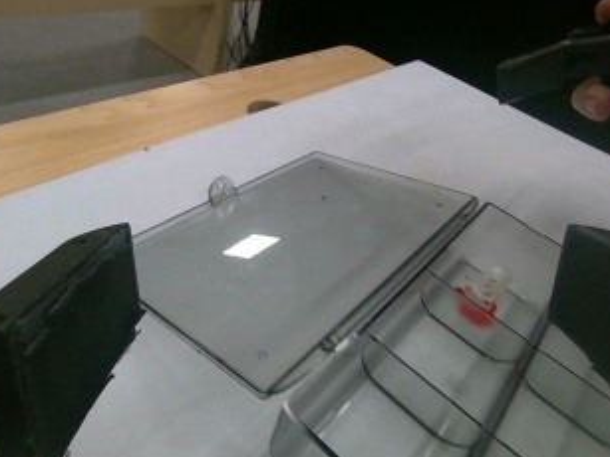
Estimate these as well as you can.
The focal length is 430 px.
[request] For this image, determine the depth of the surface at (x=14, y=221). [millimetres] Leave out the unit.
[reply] 223
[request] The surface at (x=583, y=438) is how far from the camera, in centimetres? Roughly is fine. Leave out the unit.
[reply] 20
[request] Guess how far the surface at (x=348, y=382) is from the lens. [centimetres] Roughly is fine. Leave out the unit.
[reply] 20
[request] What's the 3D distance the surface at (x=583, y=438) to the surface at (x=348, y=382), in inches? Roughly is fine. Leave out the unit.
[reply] 5
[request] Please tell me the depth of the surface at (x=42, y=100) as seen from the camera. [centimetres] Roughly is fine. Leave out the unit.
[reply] 152
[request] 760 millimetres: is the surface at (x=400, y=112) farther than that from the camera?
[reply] no
